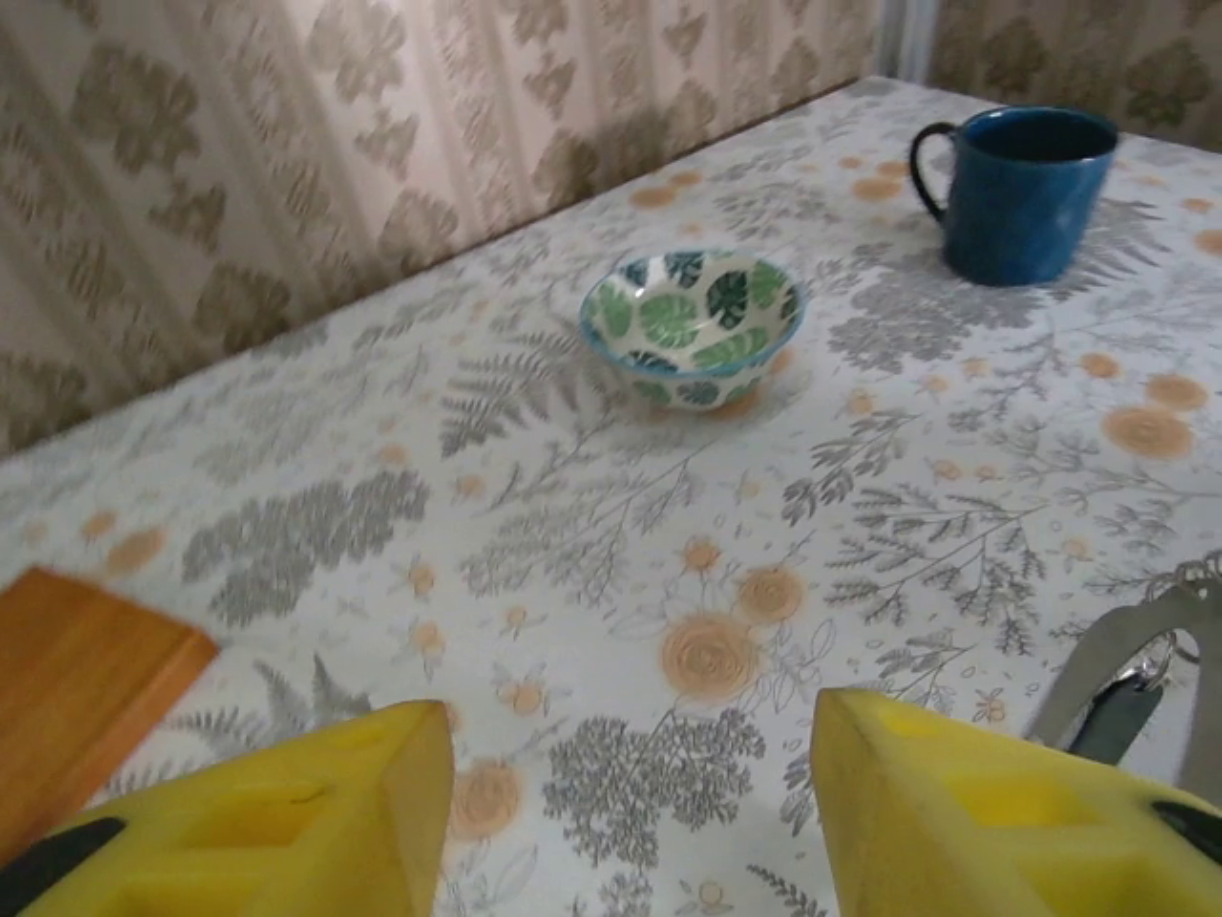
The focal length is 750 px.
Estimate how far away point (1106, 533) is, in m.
0.337
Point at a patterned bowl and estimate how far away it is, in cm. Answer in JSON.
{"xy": [692, 325], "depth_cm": 46.1}
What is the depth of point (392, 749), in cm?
7.6
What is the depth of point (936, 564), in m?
0.335
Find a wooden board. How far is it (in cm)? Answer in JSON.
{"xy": [77, 688], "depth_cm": 31.7}
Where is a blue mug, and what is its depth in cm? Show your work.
Position in the image: (1022, 191)
Endpoints: (919, 197), (1098, 197)
Span in pixels = 1098 − 919 = 179 px
True span ≈ 11.1 cm
Distance = focal length × true span ÷ span in pixels = 750 × 11.1 ÷ 179 = 46.5 cm
